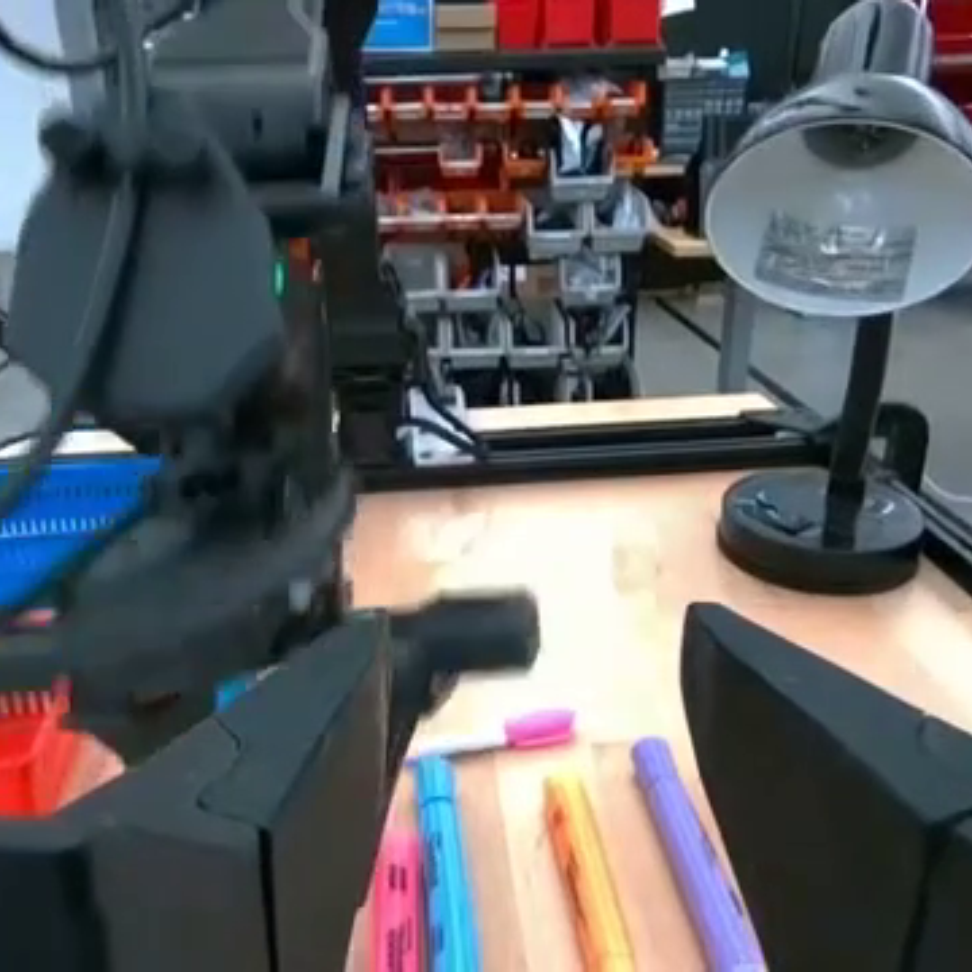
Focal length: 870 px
the pink highlighter at (395, 903) target offset from the fingertips = 29 millimetres left, 201 millimetres down, 152 millimetres forward
Vertical direction from the gripper axis to the marker at (700, 873) in wrist view = down
required lateral move for the marker at (700, 873) = right
